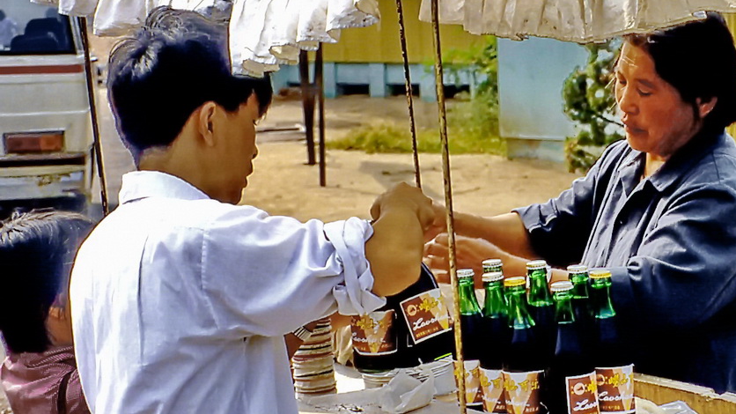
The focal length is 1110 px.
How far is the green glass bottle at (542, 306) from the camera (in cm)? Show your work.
Edges: (531, 261), (548, 366)
True span ≈ 24.5 cm
Span in the image = sqrt((548 - 531)^2 + (366 - 261)^2) = 106 px
Depth = focal length * true span / span in the image = 1110 * 24.5 / 106 = 256.6 cm
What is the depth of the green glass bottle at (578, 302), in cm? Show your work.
Edges: (579, 265), (584, 331)
True span ≈ 15.3 cm
Span in the image = sqrt((584 - 579)^2 + (331 - 265)^2) = 66 px
Depth = focal length * true span / span in the image = 1110 * 15.3 / 66 = 257.3 cm
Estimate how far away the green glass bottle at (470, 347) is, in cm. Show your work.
Edges: (466, 269), (478, 408)
True span ≈ 33.0 cm
Span in the image = sqrt((478 - 466)^2 + (408 - 269)^2) = 140 px
Depth = focal length * true span / span in the image = 1110 * 33.0 / 140 = 261.6 cm
